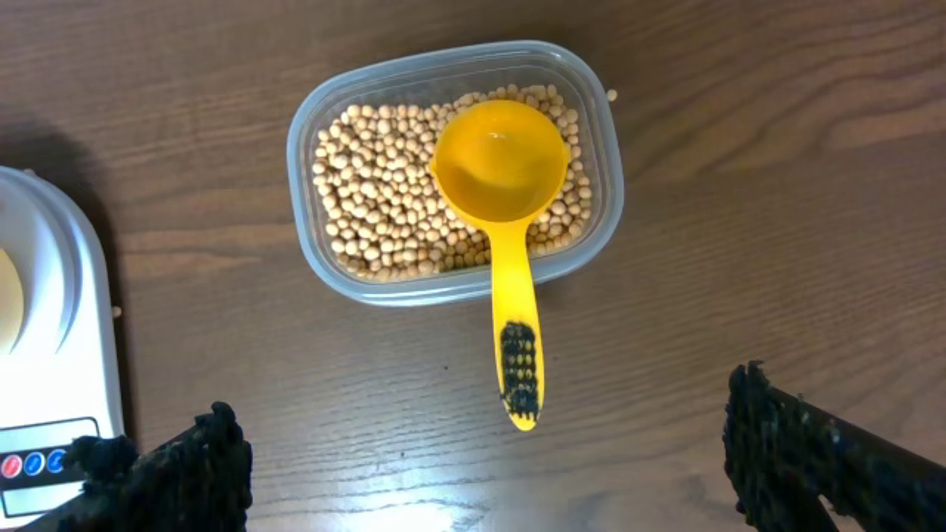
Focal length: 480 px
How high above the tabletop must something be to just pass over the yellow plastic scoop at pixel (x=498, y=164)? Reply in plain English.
Measured up from the tabletop, the highest point of the yellow plastic scoop at pixel (x=498, y=164) is at 8 cm.
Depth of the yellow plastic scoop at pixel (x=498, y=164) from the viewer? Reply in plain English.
Looking through the camera, the yellow plastic scoop at pixel (x=498, y=164) is about 25 cm away.
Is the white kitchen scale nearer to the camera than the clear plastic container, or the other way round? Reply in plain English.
Measured from the camera, the closer of the clear plastic container and the white kitchen scale is the clear plastic container.
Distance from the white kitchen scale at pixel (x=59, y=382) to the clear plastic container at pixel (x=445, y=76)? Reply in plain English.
distance from the clear plastic container at pixel (x=445, y=76) to the white kitchen scale at pixel (x=59, y=382) is roughly 29 cm
